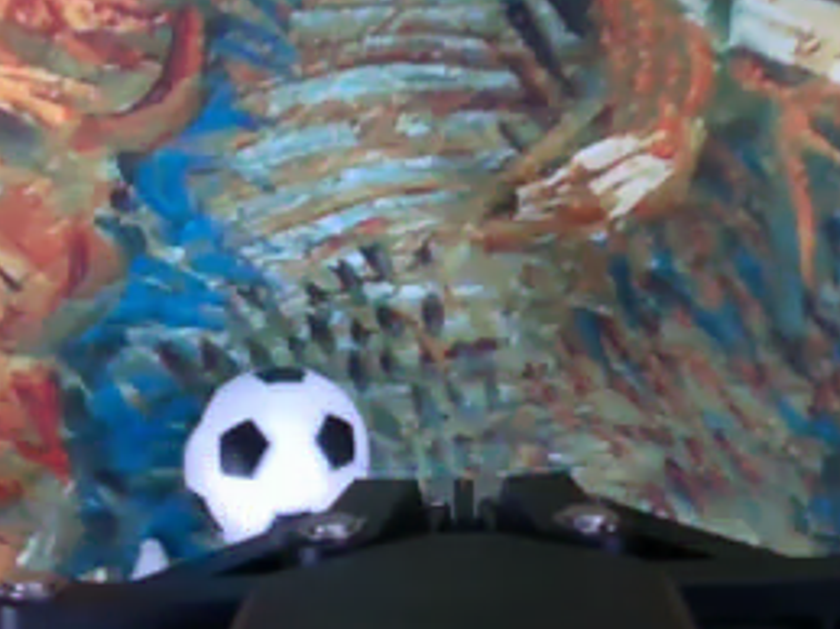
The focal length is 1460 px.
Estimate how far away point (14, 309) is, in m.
0.299
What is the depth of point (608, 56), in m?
0.299
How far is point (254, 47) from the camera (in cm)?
29.5
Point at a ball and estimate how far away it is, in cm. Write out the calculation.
Pixel: (274, 449)
Endpoints: (188, 489), (354, 406)
Apparent size = sqrt((354 - 188)^2 + (489 - 406)^2) = 186 px
Real size ≈ 3.6 cm
Distance from the camera = focal length * real size / apparent size = 1460 * 3.6 / 186 = 28.3 cm
